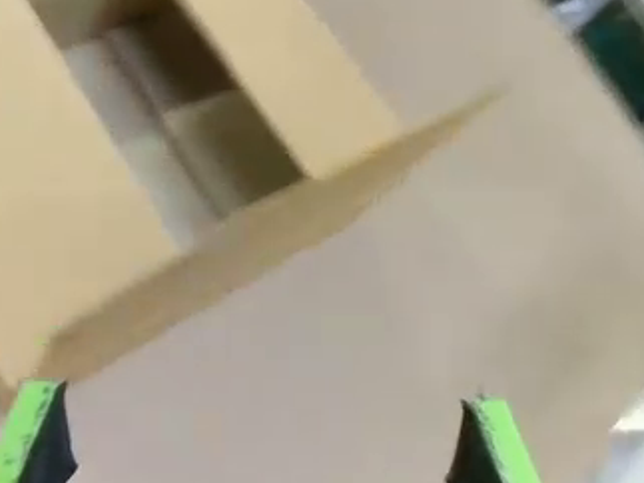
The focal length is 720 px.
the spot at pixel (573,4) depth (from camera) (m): 1.644
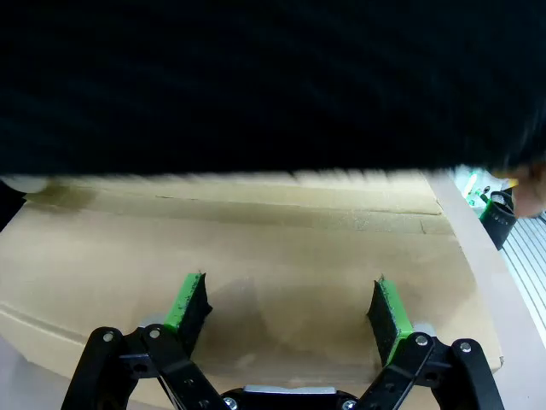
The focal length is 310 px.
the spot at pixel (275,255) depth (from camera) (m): 0.172
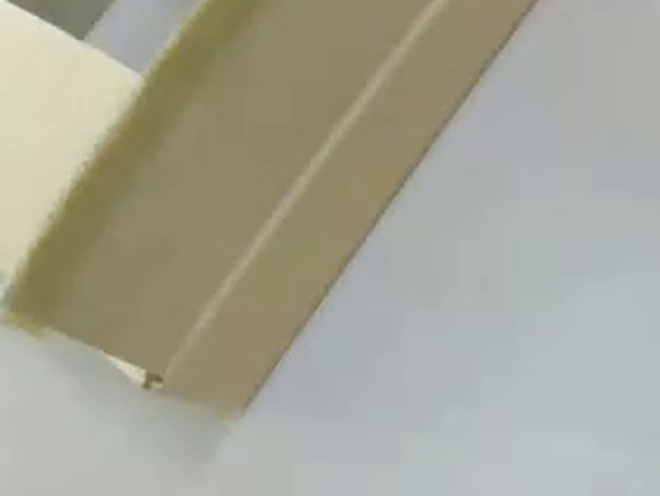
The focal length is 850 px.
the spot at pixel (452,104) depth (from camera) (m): 0.468
